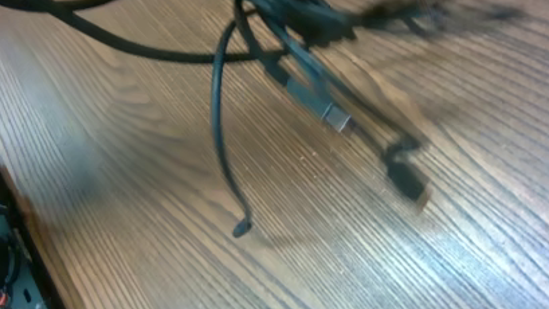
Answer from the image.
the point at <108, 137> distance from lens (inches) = 18.2
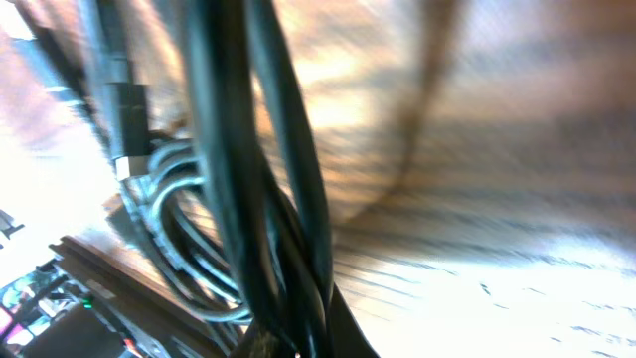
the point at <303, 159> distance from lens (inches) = 2.7
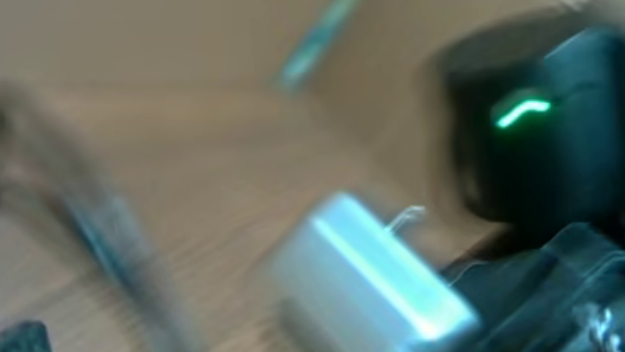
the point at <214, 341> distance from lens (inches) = 21.3
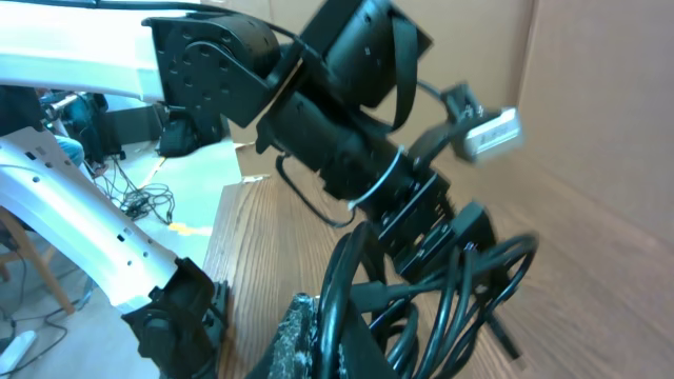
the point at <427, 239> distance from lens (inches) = 8.7
